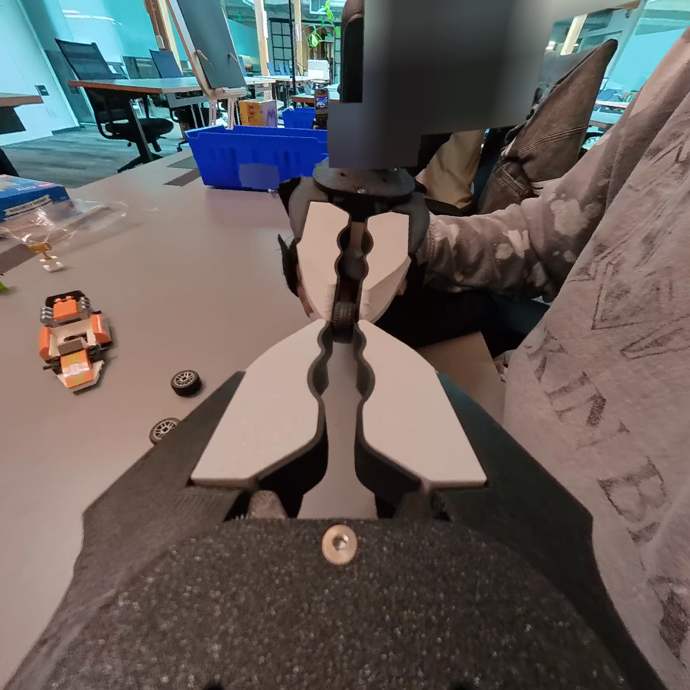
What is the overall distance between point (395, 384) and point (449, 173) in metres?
0.912

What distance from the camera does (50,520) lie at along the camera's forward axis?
167 mm

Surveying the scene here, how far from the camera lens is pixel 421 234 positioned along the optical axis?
7.05 inches

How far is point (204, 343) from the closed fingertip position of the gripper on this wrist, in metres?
0.192

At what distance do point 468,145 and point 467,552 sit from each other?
961mm

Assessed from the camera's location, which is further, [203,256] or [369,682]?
[203,256]

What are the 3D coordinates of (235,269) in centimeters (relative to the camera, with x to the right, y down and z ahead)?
(-14.7, -10.1, 38.8)

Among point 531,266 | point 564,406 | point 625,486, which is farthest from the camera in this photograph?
point 531,266

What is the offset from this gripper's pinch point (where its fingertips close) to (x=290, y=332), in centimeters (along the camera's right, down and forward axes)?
(-5.5, -0.4, 15.5)

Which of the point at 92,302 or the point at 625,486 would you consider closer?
the point at 625,486

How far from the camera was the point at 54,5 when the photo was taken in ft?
12.705

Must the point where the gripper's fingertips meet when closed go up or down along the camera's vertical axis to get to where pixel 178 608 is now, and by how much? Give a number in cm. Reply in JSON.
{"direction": "down", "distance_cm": 4.7}

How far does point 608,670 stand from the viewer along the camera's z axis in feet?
0.124

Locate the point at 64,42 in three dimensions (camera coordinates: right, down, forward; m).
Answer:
(-2.326, -2.505, 2.400)

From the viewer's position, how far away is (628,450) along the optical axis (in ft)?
0.455

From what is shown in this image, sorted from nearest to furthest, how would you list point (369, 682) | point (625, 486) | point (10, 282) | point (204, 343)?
1. point (369, 682)
2. point (625, 486)
3. point (204, 343)
4. point (10, 282)

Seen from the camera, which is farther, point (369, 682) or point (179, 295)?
point (179, 295)

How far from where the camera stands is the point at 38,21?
3.915 m

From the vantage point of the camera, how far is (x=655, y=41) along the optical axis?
3.436 metres

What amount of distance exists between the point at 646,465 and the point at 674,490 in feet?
0.044

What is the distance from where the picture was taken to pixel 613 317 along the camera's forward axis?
16.8 centimetres

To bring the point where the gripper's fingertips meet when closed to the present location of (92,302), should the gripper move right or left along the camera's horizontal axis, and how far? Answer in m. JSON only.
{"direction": "left", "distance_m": 0.277}

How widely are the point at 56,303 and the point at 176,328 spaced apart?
108 millimetres

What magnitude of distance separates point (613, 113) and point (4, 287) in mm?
4670

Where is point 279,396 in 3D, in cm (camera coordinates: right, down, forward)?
(-1.9, 1.5, 8.4)

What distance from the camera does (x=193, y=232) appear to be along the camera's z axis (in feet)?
1.542

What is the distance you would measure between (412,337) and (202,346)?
20.3cm
